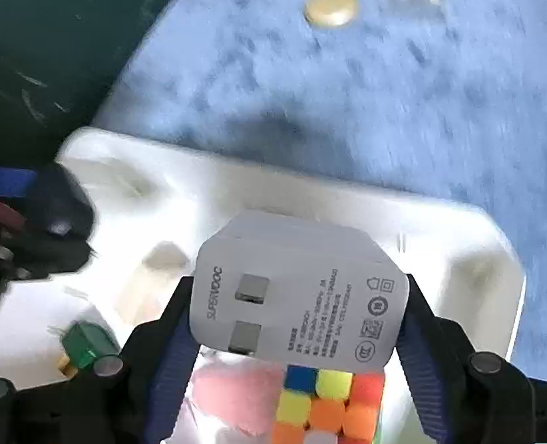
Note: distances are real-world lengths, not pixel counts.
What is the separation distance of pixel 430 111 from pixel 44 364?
373 millimetres

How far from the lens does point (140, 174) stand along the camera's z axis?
12.41 inches

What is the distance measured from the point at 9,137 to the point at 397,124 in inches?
18.52

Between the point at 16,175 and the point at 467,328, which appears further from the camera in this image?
the point at 467,328

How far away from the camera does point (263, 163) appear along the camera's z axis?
31.9 centimetres

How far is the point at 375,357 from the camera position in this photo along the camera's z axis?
0.330ft

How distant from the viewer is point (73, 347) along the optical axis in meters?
0.269

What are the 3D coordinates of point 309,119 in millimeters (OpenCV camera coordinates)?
(28, -82, 321)

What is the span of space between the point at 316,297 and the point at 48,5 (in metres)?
0.558

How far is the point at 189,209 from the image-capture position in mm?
321

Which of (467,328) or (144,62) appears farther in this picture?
(144,62)

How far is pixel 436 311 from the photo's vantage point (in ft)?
0.795

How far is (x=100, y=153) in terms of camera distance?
0.291 m

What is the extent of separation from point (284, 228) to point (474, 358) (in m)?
0.063

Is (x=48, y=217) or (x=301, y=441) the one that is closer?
(x=48, y=217)

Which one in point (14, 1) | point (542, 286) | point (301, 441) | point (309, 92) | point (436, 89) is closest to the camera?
point (301, 441)

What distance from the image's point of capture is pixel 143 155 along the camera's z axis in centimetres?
26.9

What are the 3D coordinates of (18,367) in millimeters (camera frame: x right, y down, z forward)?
(-200, 119, 264)

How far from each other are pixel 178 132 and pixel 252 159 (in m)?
0.082

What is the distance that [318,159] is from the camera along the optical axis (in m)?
0.306

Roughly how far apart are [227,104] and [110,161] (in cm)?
11.5

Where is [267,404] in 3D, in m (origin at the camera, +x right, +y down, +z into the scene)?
(-0.005, 0.114, 0.239)

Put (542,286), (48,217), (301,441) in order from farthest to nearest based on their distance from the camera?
(542,286) > (301,441) > (48,217)
